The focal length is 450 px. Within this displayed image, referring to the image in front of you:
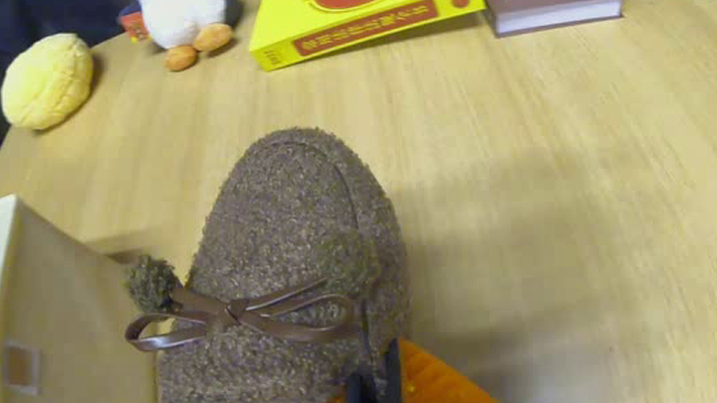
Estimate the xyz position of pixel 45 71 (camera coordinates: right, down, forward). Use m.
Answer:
(-0.462, -0.205, 0.512)

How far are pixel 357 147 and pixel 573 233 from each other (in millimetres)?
209

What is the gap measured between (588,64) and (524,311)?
286mm

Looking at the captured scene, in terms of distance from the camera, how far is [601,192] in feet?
1.052

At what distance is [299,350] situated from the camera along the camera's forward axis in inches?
4.72

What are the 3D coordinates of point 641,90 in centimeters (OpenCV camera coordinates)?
(27.3, -11.7, 35.6)

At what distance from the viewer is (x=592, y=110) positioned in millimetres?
360

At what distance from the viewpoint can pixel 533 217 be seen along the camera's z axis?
1.077 ft

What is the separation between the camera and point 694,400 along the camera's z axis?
0.215 meters

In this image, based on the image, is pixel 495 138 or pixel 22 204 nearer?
pixel 22 204

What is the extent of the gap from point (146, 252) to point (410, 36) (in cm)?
38.9

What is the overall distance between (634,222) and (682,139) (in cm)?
11.2

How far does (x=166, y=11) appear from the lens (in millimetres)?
501

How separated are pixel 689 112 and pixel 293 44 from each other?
1.386 feet

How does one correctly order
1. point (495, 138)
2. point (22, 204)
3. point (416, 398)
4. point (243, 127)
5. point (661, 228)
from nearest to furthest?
point (416, 398), point (22, 204), point (661, 228), point (495, 138), point (243, 127)

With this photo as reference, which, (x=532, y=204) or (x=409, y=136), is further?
(x=409, y=136)

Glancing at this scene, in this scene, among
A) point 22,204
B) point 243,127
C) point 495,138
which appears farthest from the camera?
point 243,127

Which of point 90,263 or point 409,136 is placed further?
point 409,136

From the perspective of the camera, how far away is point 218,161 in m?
0.450

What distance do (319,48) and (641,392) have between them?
48.3cm

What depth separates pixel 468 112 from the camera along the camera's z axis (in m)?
0.397

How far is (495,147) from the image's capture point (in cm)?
37.0

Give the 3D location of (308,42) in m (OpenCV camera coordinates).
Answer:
(-0.056, -0.200, 0.463)
